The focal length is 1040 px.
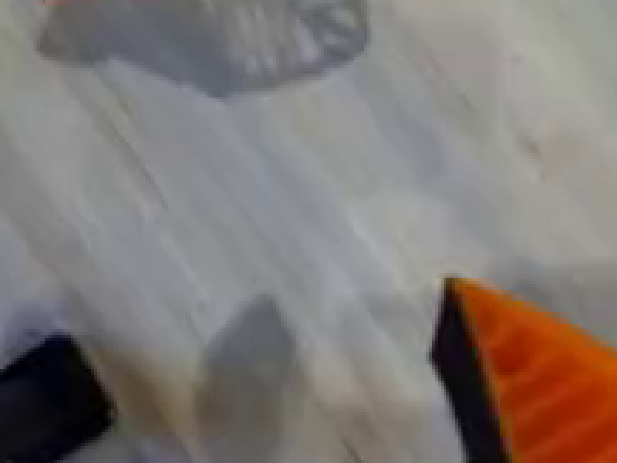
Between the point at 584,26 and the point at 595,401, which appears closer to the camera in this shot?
the point at 595,401

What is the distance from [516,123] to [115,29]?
0.17m

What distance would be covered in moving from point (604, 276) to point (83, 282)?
0.680 ft

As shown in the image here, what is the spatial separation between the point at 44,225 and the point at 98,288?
0.120ft

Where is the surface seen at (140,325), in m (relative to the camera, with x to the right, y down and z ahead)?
(-0.071, 0.040, 0.433)

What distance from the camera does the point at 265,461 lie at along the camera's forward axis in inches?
16.74

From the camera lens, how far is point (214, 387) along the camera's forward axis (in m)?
0.43

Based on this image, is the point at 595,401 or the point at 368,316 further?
the point at 368,316

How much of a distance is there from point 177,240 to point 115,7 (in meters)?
0.10

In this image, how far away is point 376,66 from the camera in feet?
1.36

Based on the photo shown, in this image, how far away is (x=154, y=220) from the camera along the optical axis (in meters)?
0.43

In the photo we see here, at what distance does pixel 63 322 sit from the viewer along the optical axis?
439 millimetres

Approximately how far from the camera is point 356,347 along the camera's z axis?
41.8 cm

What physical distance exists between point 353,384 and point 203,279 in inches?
2.93

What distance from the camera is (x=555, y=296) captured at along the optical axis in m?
0.41

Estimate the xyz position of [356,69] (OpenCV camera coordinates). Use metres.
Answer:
(0.018, -0.064, 0.417)

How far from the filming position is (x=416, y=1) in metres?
0.41

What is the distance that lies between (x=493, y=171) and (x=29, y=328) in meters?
0.20

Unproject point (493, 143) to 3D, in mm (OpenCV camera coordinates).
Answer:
(69, -33, 409)

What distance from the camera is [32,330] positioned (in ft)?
1.45
